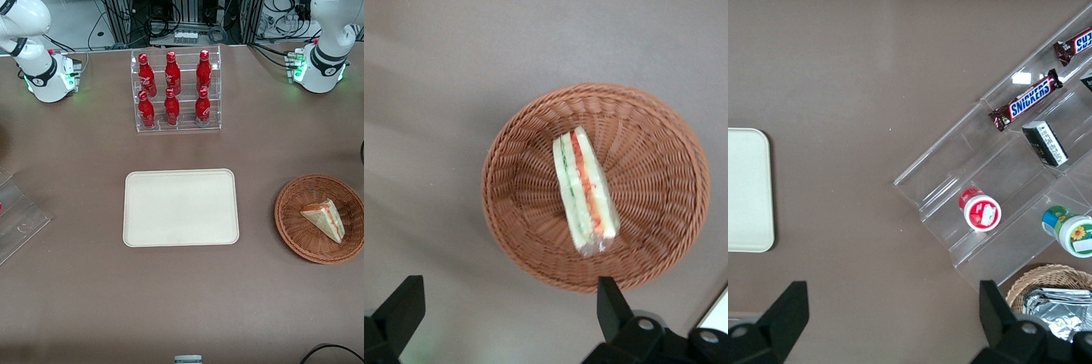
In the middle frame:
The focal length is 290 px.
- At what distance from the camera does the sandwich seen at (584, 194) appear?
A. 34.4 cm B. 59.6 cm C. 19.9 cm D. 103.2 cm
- A.
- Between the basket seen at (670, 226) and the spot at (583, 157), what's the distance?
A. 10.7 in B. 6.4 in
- B.
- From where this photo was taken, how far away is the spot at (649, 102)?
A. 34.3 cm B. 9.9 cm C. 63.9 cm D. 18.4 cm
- A.
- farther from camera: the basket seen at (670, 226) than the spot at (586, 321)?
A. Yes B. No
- B.
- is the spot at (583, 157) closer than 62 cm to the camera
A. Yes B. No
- A.
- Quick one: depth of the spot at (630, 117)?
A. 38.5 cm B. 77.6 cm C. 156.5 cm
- A.
